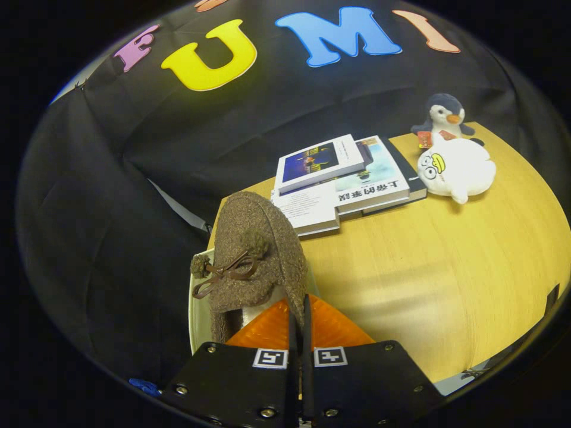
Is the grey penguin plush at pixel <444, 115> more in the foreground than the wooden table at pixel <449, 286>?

No.

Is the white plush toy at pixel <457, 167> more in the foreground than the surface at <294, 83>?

Yes.

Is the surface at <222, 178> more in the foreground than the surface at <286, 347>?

No.

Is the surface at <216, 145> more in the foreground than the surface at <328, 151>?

No.

